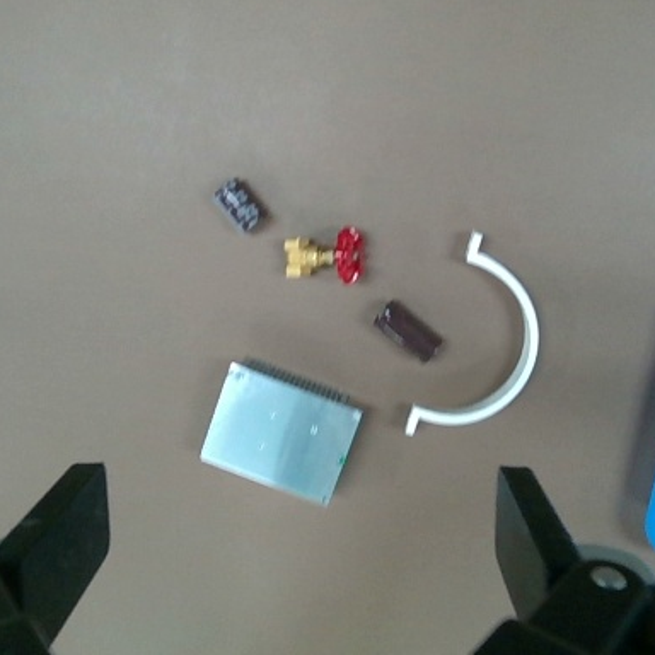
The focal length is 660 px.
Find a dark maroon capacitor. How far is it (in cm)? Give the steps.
Pixel: (396, 321)
Opposite edges: (383, 310), (436, 353)
Apparent size = √((436 − 383)² + (353 − 310)²) = 68 px
True size ≈ 6.3 cm
Depth = focal length × true size ÷ apparent size = 660 × 6.3 ÷ 68 = 61.1 cm
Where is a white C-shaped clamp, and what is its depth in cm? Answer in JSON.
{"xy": [495, 403], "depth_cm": 61.0}
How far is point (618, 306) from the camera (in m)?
0.618
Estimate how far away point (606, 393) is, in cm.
62.7
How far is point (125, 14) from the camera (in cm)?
62.5
